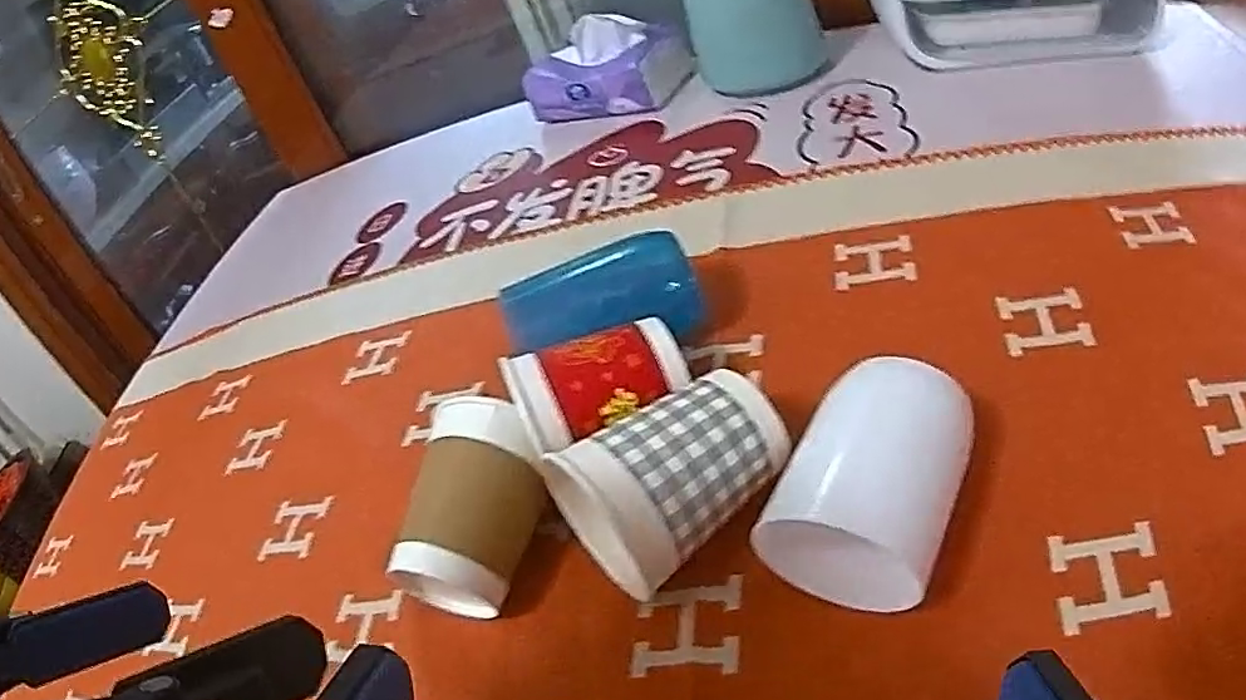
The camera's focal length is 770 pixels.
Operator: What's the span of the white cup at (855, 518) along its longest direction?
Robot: 0.103 meters
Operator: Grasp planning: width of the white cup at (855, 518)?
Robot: 0.064 meters
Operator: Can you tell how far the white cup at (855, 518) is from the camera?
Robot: 0.262 meters
